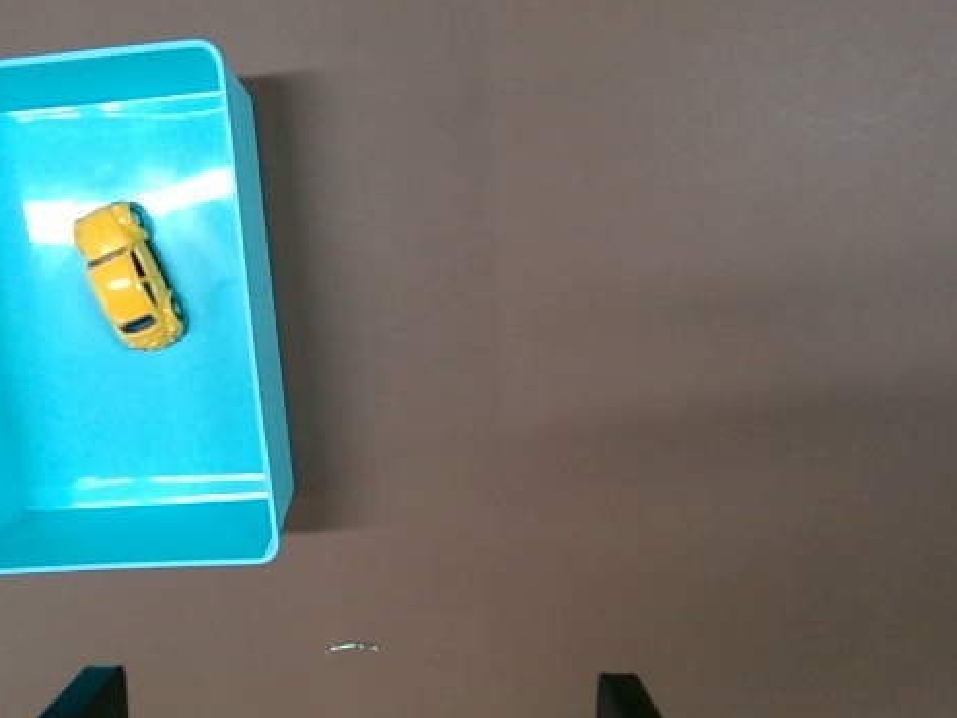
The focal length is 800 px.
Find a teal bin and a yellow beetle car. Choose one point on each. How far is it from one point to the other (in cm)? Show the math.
Teal bin: at (71, 449), depth ~ 62.1 cm
Yellow beetle car: at (112, 237), depth ~ 54.9 cm
Difference across the image ~ 16.1 cm
Depth difference = 62.1 - 54.9 = 7.2 cm
Straight-line distance = sqrt(difference across the image**2 + depth difference**2) = sqrt(16.1**2 + 7.2**2) = 17.6 cm
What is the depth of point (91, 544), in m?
0.567
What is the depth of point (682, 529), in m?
0.605
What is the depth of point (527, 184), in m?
0.554
